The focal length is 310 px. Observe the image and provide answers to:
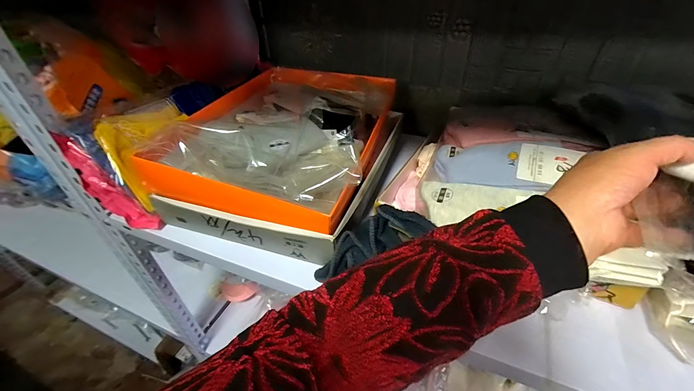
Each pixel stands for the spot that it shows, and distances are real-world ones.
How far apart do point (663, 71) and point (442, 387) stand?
2.118ft

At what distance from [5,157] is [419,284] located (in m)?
0.524

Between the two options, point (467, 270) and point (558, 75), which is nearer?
point (467, 270)

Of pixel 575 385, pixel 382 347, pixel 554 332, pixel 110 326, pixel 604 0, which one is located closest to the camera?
pixel 382 347

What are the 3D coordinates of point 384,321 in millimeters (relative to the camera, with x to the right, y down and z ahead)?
(24, 81, 195)

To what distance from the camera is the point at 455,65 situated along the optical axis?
0.578 m

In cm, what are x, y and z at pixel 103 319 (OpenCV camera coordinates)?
(-105.8, 54.1, 132.8)

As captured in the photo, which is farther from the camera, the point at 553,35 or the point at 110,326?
the point at 110,326

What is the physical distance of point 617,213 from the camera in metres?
0.207

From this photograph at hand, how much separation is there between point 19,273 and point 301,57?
6.423ft

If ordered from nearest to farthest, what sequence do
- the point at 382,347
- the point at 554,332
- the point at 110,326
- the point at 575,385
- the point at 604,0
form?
the point at 382,347, the point at 575,385, the point at 554,332, the point at 604,0, the point at 110,326

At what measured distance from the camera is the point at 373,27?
606mm

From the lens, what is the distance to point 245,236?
36.3cm

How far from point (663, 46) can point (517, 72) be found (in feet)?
0.618

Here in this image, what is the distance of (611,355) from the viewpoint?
0.264m

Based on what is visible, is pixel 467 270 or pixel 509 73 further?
pixel 509 73

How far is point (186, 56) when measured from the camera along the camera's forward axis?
24.24 inches

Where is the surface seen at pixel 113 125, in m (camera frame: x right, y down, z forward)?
(-0.301, -0.090, 0.393)

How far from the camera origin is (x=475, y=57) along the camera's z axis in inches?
21.92

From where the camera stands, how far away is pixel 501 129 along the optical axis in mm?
397

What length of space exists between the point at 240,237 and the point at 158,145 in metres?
0.150

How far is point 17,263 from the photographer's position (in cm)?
155.5

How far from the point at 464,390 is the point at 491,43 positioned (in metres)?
0.640
